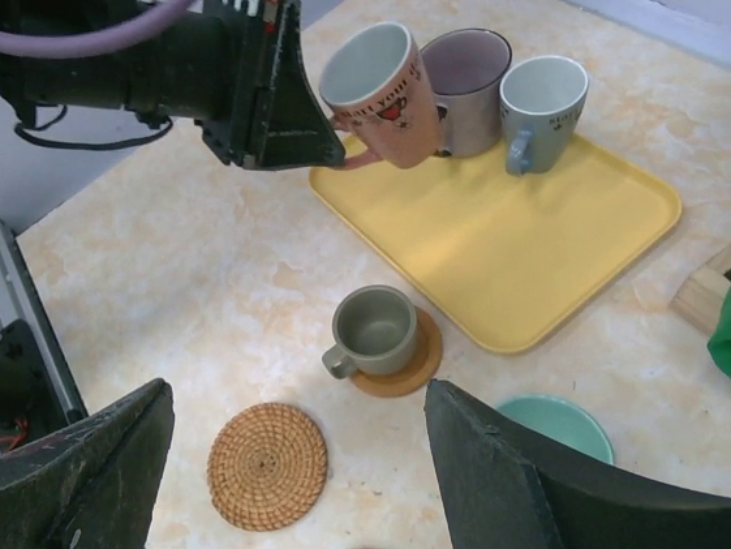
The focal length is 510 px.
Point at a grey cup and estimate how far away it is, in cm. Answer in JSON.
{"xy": [375, 320], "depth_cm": 44.6}
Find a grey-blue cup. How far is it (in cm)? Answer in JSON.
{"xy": [544, 91], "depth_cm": 44.6}
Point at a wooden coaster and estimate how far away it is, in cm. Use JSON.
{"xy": [266, 463], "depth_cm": 43.2}
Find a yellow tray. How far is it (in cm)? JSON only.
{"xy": [506, 253], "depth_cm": 46.2}
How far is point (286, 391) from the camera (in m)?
0.46
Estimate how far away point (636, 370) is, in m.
0.39
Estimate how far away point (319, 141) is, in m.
0.35
